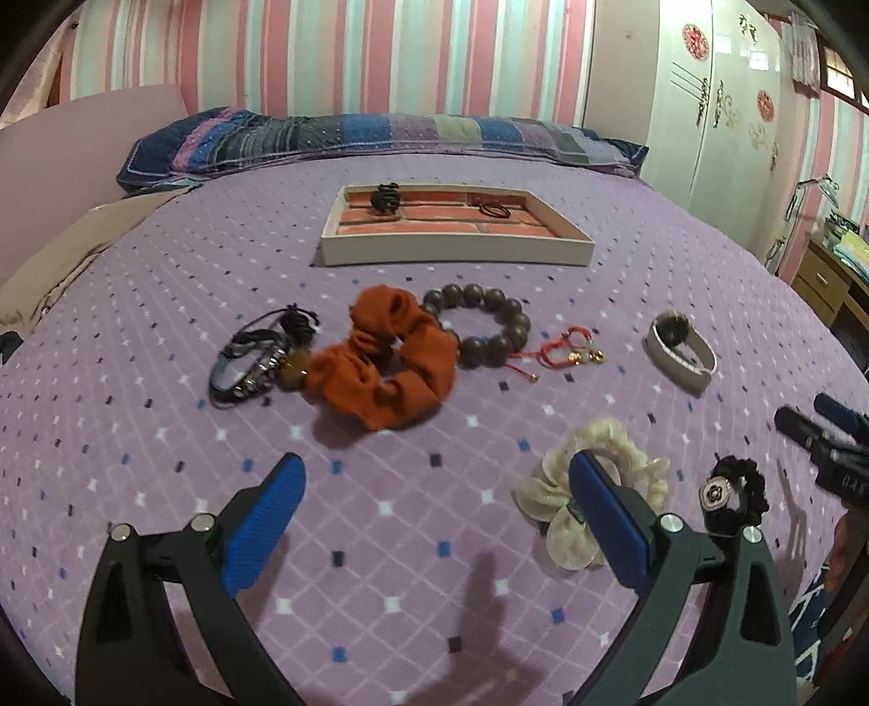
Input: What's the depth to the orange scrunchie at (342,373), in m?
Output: ~0.170m
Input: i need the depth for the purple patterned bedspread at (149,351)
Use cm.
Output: ~22.2cm
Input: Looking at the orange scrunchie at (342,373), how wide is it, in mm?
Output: ~70mm
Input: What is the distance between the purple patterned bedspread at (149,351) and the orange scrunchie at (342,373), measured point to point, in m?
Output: ~0.217m
